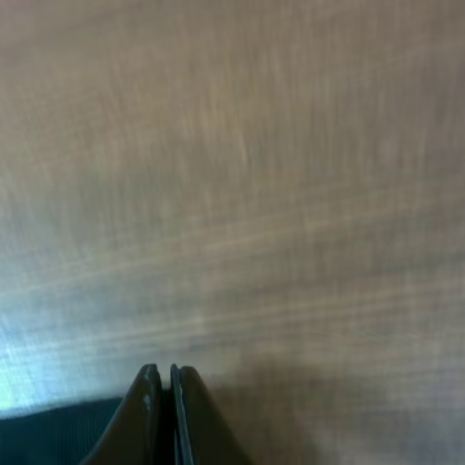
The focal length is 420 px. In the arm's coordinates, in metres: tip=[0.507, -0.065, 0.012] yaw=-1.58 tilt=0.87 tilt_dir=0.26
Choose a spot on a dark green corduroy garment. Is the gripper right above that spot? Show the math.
Dark green corduroy garment: pixel (48, 438)
Going straight down, the gripper lands at: (199, 389)
Gap right in the picture ≈ -0.047 m
Gap up in the picture ≈ -0.013 m
Picture right, in the arm's axes = (cos(yaw), sin(yaw)) = (cos(-1.58), sin(-1.58)) = (-0.009, -1.000)
Picture up, in the arm's axes = (-sin(yaw), cos(yaw)) = (1.000, -0.009)
Move = gap right × picture right + gap up × picture up = -0.047 × (-0.009, -1.000) + (-0.013) × (1.000, -0.009) = (-0.013, 0.047) m
Target = tip + move = (0.507, -0.065) + (-0.013, 0.047) = (0.494, -0.018) m
Length of the move = √((-0.013)² + 0.047²) = 0.049 m
Lined up (within 0.02 m)? 0.049 ≥ 0.02, so no
